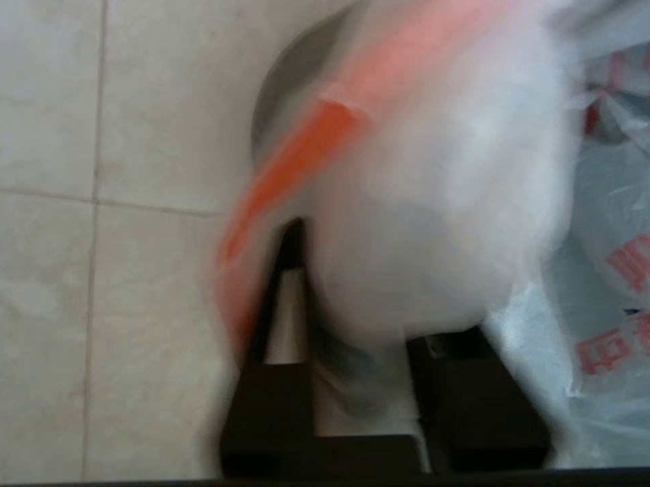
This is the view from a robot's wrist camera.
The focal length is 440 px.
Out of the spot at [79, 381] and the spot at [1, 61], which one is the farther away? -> spot at [79, 381]
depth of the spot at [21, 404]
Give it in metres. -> 0.375
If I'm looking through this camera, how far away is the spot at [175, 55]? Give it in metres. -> 0.324
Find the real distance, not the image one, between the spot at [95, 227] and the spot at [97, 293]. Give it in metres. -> 0.058
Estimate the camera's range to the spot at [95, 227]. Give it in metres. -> 0.344
